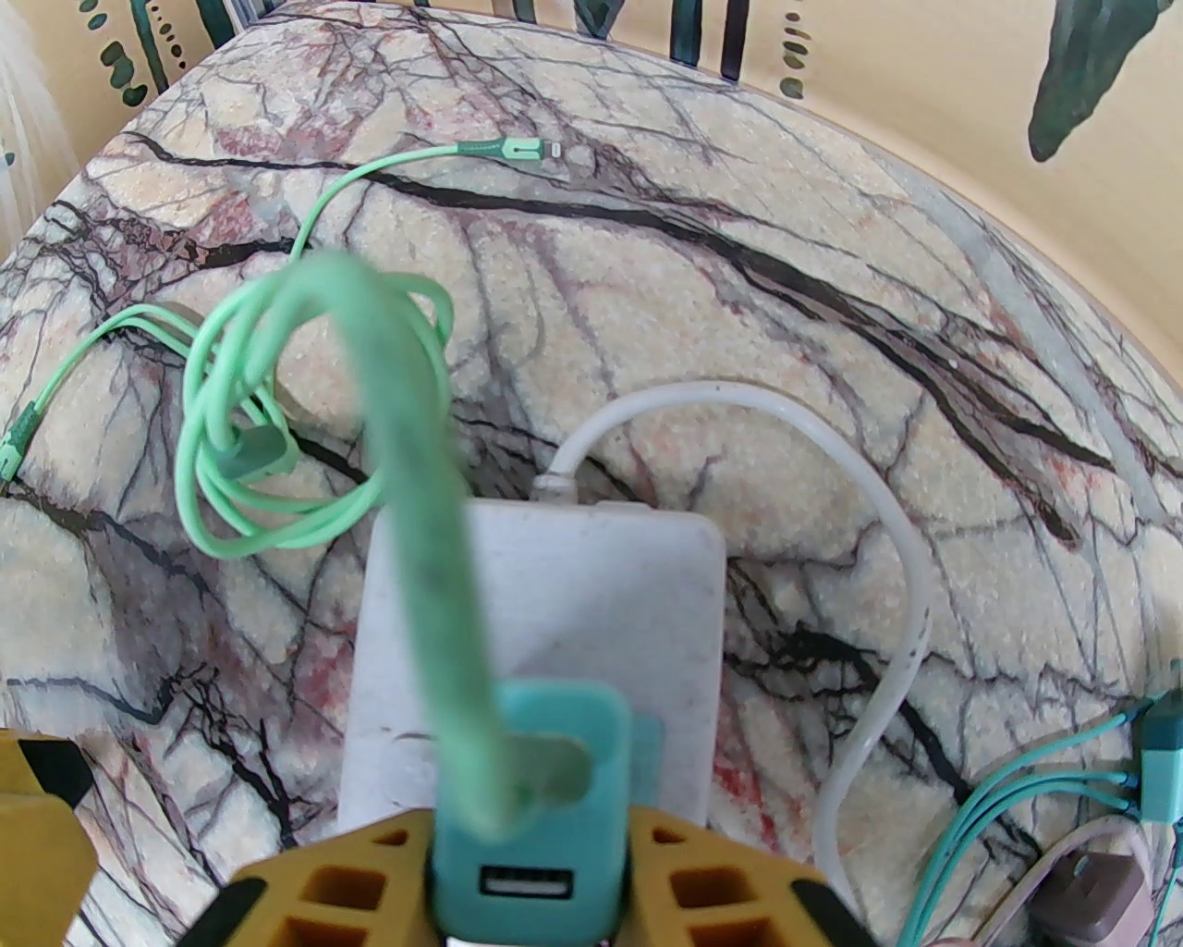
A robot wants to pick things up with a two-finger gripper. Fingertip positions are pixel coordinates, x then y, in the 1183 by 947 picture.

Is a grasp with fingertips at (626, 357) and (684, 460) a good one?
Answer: Yes

